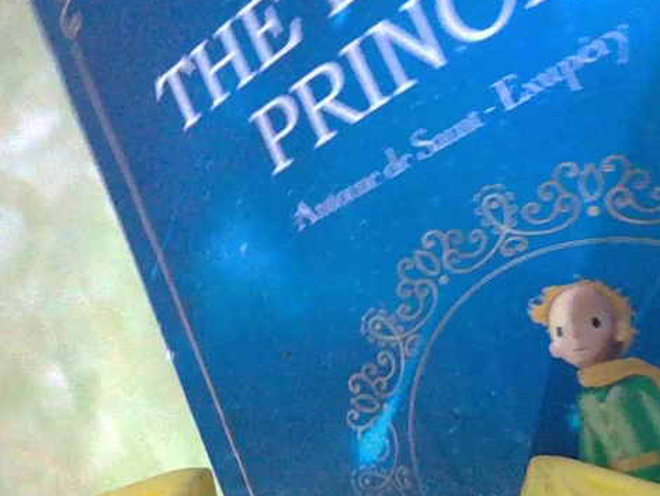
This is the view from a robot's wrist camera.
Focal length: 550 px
The actual distance between the blue book at (472, 218) and the surface at (233, 68) is close to 2.2 inches.
A straight line from the surface at (569, 309) to the surface at (197, 455) would be 3.7 inches long.
Of the pair the surface at (367, 319) and the surface at (197, 455), the one farther out is the surface at (197, 455).
The surface at (367, 319) and the surface at (31, 425) are 4.6 inches apart.
Comparing how far the surface at (441, 489) and the surface at (31, 425) are from the camera, the nearer is the surface at (441, 489).
The camera's distance to the blue book at (472, 218) comes out to 3.5 inches.
Measured from the camera, the surface at (569, 309) is 3.3 inches away.
